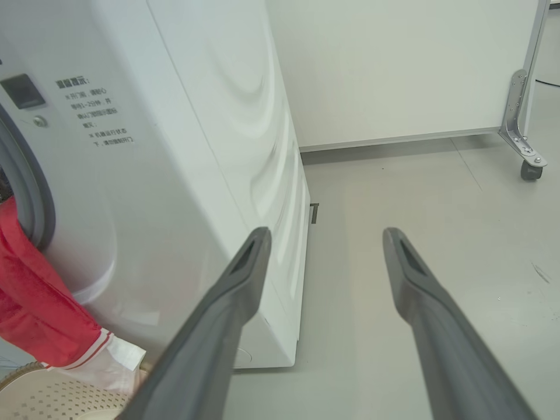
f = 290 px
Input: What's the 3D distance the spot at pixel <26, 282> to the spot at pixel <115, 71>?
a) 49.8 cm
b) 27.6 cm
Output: b) 27.6 cm
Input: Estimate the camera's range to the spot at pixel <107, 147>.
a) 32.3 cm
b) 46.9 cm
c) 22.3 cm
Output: c) 22.3 cm
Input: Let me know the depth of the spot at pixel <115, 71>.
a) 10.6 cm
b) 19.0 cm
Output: b) 19.0 cm
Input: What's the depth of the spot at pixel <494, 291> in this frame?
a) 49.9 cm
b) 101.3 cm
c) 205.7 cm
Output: a) 49.9 cm
